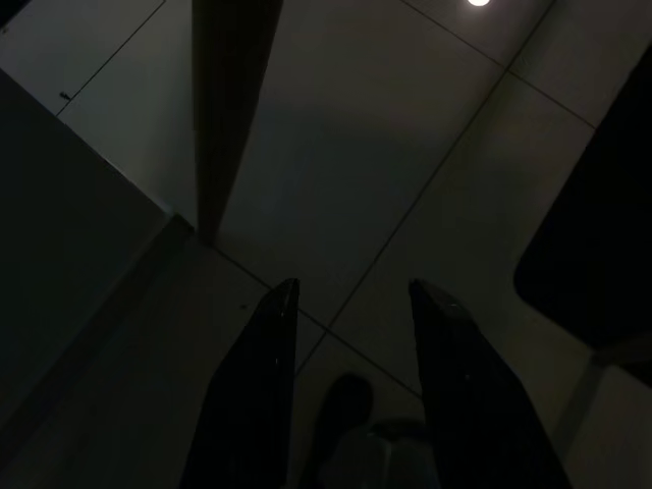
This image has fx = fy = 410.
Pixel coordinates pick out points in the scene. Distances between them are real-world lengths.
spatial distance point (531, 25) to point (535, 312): 55 centimeters
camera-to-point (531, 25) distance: 77 centimeters
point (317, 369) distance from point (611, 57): 80 centimeters
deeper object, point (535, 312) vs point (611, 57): point (611, 57)
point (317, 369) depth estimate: 63 centimeters
